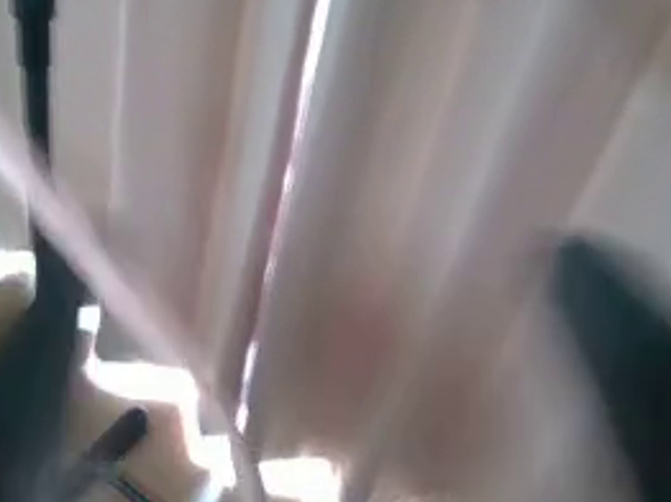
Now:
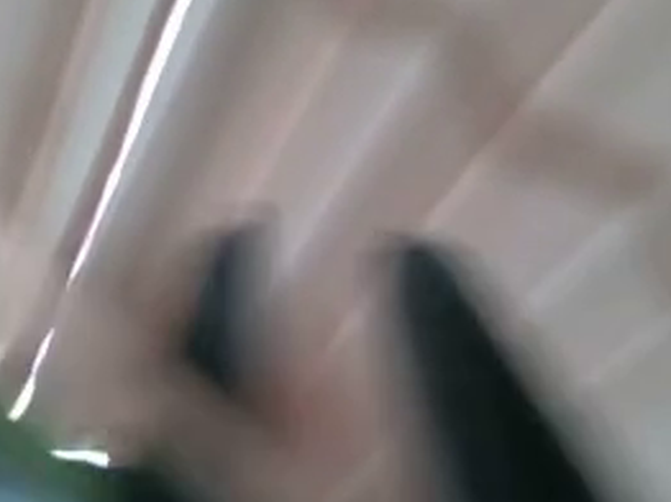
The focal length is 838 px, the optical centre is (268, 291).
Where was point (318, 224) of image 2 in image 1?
[489, 181]
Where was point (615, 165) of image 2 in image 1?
out of view
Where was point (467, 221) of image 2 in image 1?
[640, 144]
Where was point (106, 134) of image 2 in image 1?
[275, 137]
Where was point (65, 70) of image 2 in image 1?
[230, 83]
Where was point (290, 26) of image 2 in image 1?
out of view
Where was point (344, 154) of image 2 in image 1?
[502, 104]
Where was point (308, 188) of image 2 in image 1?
[472, 146]
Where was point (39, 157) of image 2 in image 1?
[219, 172]
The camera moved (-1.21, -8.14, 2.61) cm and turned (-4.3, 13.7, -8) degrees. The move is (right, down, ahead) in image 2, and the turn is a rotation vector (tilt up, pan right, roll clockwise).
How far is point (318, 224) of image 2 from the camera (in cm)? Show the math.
Same point in image 1: (489, 181)
Lens distortion: small
Corrected for the turn = (489, 181) rotated by (4.3, -13.7, 8) degrees = (303, 139)
Parallax in y = 139 - 224 = -85 px
Pixels from centre = 139 - 291 = -152 px
Depth = (focal length · move down - pixels from centre · move ahead) / parallax = (838 · (-8.14) - (-152) · 2.61) / (-85) = (-6821.32 - (-396.72)) / (-85) = -6424.6 / (-85) = 75.6 cm
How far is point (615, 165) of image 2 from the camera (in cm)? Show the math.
Same point in image 1: out of view, so can't triangulate
Depth ≈ 60.9 cm
